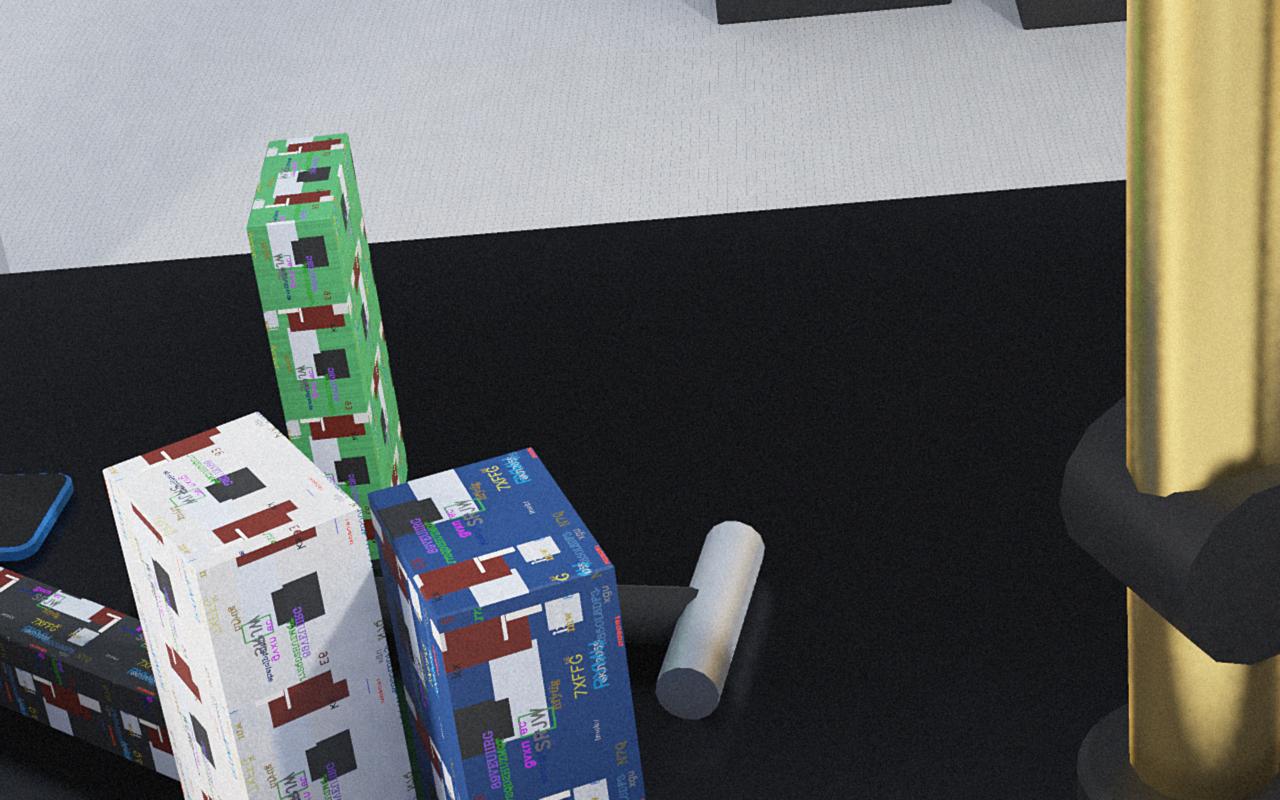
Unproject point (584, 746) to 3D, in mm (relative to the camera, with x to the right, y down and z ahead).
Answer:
(-20, 124, 906)

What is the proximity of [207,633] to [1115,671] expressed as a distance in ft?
1.261

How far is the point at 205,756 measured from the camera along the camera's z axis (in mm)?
958

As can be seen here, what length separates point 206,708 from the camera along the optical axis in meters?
0.929

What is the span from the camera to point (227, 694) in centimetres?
89.8

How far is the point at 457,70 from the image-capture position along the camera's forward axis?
3395 mm

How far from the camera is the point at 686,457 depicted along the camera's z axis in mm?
1231

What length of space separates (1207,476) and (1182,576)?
3.5 cm

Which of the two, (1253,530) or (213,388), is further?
(213,388)

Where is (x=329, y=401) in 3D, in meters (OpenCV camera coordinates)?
(-0.139, 0.001, 1.128)

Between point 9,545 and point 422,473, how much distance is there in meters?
0.201

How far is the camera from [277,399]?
1.327m

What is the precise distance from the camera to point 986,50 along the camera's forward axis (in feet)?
10.690

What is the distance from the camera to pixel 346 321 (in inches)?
43.61

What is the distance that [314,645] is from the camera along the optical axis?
91.0cm

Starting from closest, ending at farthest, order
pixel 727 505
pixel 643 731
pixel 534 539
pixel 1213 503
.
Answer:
pixel 1213 503, pixel 534 539, pixel 643 731, pixel 727 505

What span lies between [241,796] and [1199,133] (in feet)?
1.377

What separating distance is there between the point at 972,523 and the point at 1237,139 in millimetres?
395

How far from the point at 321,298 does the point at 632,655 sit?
8.12 inches

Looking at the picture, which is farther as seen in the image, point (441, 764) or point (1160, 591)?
point (441, 764)

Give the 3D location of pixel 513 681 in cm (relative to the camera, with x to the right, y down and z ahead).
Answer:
(-4.4, 9.8, 88.3)

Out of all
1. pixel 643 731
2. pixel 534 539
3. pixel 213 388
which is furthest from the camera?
pixel 213 388

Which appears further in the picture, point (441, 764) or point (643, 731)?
point (643, 731)
